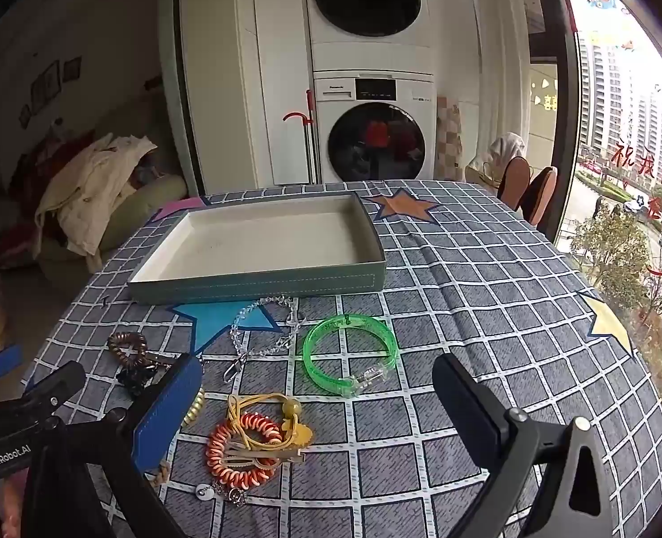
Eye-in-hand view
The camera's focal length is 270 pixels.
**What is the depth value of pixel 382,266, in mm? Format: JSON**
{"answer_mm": 260}

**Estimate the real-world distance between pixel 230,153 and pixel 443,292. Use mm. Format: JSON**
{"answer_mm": 1075}

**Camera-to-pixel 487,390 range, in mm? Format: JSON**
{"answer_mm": 74}

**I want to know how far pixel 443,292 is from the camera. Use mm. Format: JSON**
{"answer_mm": 270}

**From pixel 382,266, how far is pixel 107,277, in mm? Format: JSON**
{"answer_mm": 411}

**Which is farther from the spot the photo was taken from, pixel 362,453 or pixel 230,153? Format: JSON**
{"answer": "pixel 230,153"}

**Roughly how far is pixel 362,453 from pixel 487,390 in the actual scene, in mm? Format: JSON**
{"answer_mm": 110}

